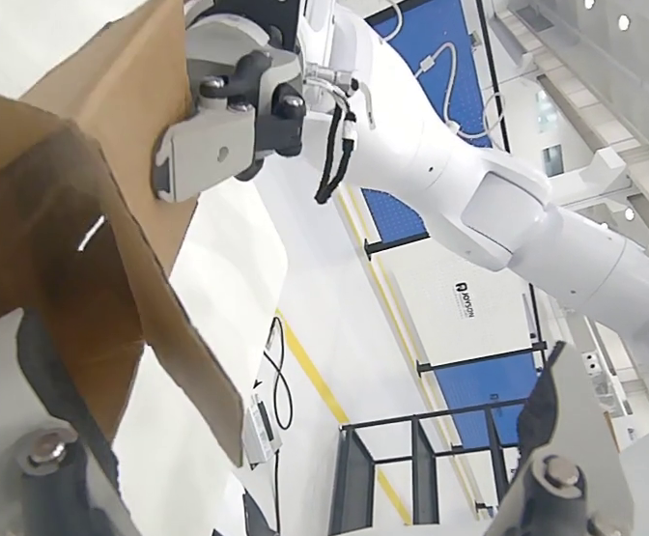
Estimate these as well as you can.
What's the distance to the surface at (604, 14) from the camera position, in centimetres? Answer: About 545.9 cm
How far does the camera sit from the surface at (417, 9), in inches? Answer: About 104.9 in
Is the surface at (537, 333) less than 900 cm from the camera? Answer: Yes
